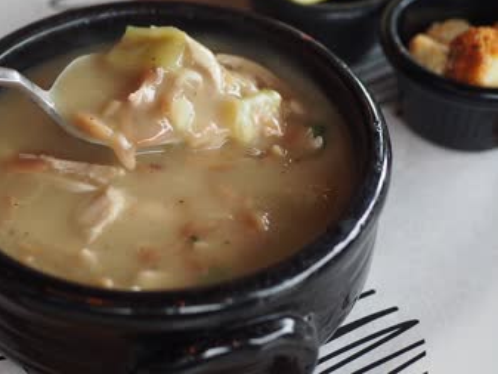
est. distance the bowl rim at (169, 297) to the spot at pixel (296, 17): 19.3 centimeters
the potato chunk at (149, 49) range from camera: 41.5 centimeters
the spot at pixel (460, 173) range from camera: 46.0 centimeters
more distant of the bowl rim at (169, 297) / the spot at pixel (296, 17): the spot at pixel (296, 17)
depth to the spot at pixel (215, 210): 38.8 centimeters
